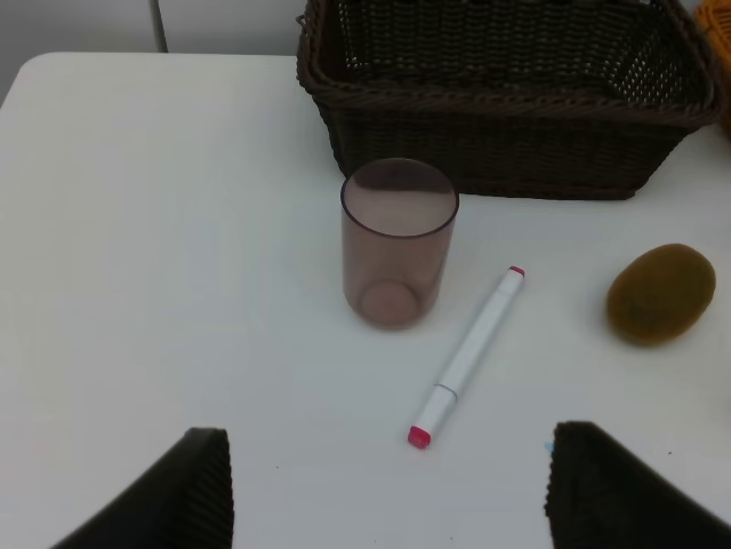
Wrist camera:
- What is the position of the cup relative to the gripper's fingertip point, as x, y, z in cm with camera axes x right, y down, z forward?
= (1.1, -5.1, 27.2)
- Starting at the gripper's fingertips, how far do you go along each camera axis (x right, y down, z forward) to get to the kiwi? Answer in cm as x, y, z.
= (18.7, -2.1, 33.5)
